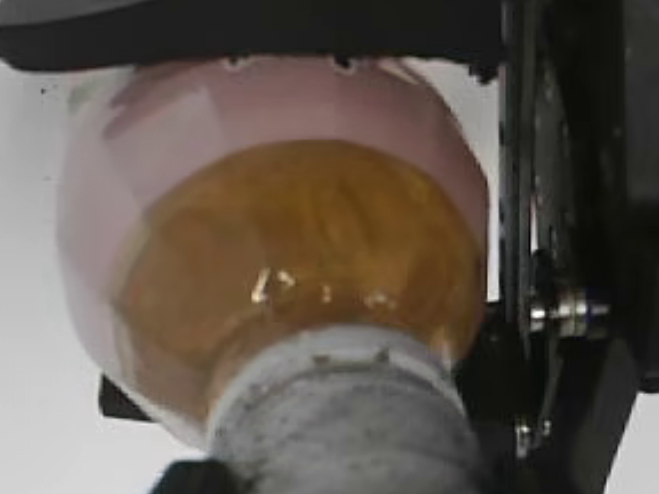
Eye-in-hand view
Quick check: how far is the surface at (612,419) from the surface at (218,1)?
roughly 9.9 centimetres
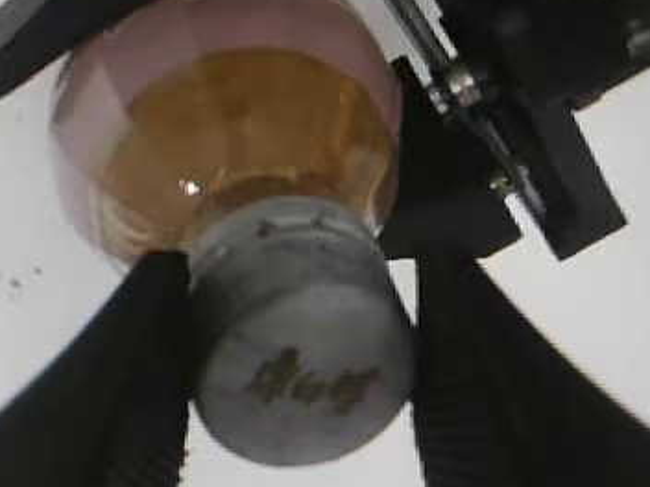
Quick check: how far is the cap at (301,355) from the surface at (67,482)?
roughly 4.2 centimetres
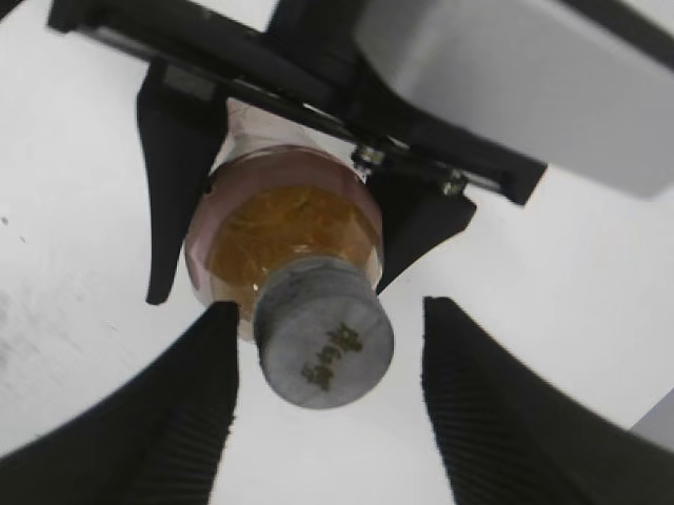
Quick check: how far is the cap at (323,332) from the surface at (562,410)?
roughly 4.6 centimetres
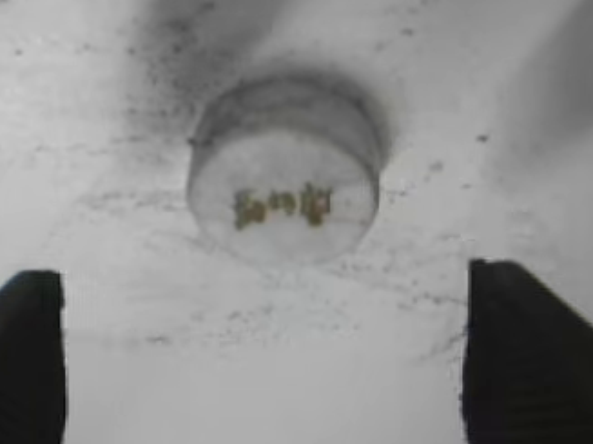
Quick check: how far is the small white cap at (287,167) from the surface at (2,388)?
roughly 5.0 centimetres
